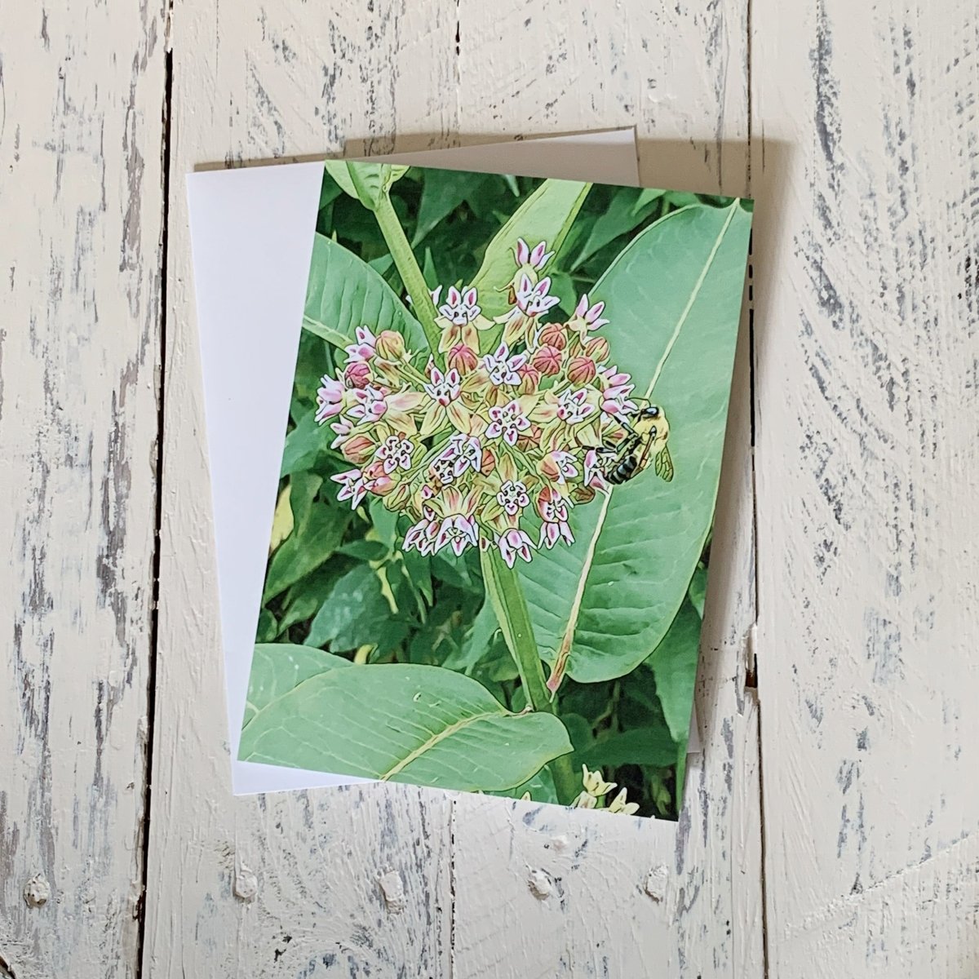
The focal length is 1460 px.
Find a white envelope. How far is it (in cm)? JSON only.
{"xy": [265, 354], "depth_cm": 42.1}
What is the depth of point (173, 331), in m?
0.43
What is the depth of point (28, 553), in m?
0.43
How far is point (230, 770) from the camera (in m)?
0.43
